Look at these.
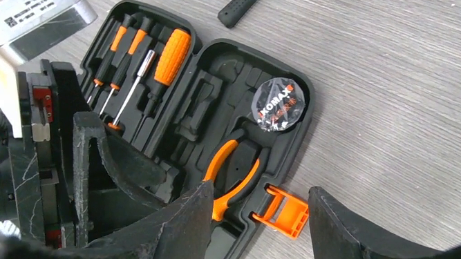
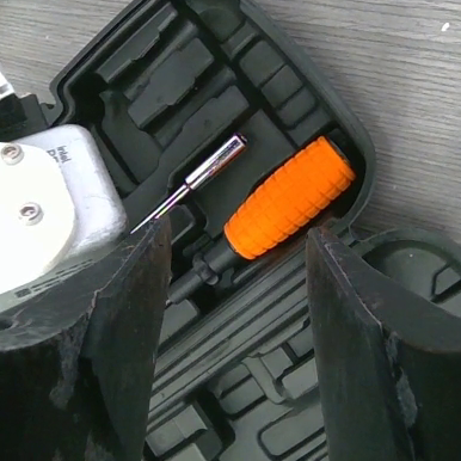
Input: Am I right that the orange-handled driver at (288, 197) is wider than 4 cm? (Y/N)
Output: N.
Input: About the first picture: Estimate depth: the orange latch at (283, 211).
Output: About 29.5 cm.
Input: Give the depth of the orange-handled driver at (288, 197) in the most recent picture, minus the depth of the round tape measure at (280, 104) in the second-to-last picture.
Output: -6.1 cm.
